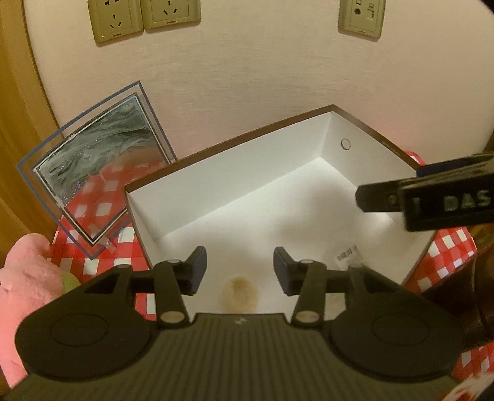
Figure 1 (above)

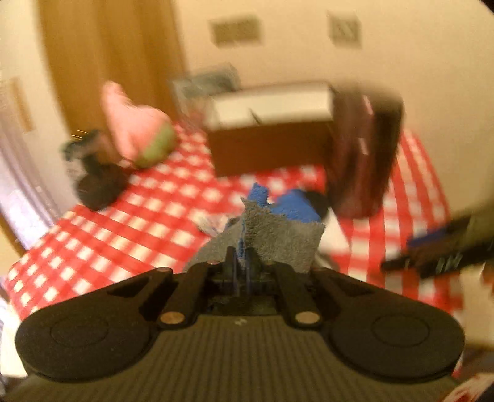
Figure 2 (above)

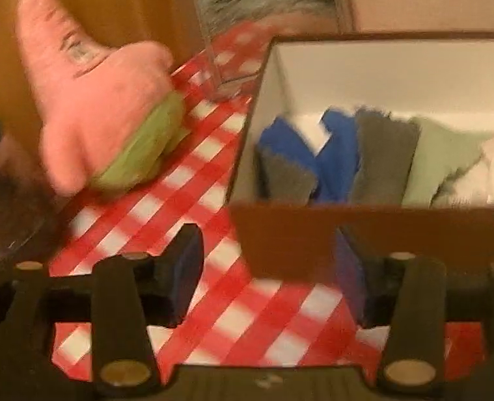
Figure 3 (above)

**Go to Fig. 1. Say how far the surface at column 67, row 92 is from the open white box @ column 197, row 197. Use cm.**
31.3

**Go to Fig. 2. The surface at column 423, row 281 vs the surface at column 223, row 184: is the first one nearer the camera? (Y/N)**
Y

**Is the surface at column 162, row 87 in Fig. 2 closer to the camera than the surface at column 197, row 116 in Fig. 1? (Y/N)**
N

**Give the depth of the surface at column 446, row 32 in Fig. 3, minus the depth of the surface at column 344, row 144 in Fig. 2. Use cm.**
18.9

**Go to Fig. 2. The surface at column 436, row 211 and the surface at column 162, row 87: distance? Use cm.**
81.1

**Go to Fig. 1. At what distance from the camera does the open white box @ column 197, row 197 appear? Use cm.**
30.1

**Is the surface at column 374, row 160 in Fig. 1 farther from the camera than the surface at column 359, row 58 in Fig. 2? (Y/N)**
N

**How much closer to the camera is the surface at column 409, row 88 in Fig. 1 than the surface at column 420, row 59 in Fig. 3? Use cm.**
15.6

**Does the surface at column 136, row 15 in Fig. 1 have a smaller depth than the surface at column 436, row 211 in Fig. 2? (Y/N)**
Y

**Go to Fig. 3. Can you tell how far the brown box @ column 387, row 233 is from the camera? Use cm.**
35.1

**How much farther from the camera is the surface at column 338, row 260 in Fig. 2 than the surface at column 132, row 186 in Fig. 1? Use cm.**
5.5

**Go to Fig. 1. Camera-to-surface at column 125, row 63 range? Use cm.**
28.5

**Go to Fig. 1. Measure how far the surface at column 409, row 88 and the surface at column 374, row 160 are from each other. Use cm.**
21.1

